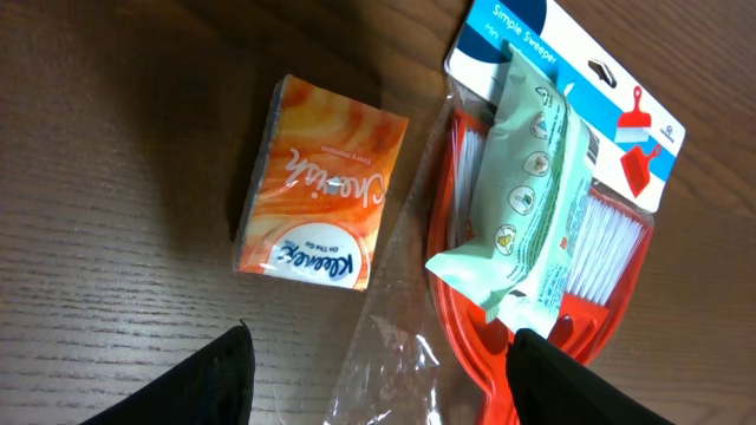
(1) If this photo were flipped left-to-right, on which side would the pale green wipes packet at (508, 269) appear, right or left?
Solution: Left
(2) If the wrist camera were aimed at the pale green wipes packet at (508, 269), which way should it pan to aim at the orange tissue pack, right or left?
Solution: Left
